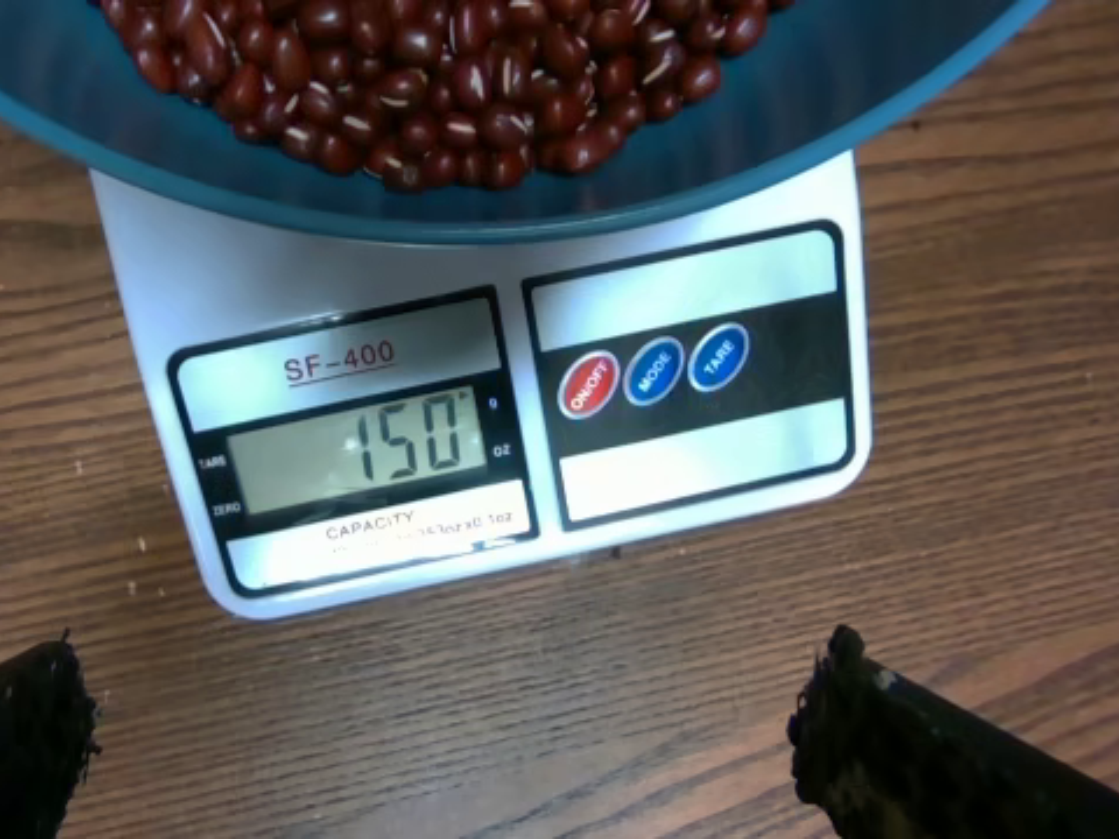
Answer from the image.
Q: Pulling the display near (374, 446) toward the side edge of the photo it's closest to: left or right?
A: left
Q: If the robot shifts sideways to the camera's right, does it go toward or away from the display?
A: away from
